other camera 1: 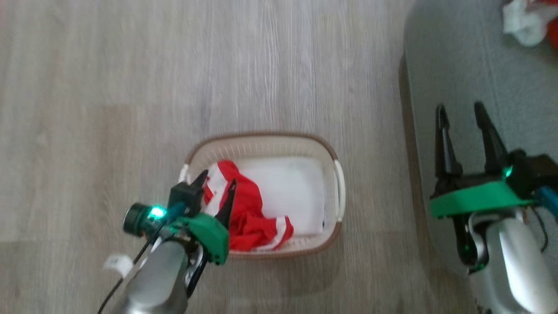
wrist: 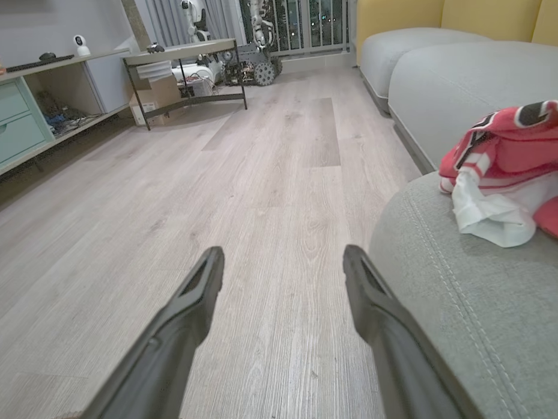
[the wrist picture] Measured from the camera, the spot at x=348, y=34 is 11 feet away.
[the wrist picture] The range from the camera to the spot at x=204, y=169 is 5 feet.
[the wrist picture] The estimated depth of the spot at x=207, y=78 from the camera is 10 feet.
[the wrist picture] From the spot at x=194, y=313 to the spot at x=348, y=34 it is 13 feet.
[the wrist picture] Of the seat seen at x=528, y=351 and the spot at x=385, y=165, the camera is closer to the seat seen at x=528, y=351.
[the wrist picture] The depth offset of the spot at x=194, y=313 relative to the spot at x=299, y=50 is -12 feet.
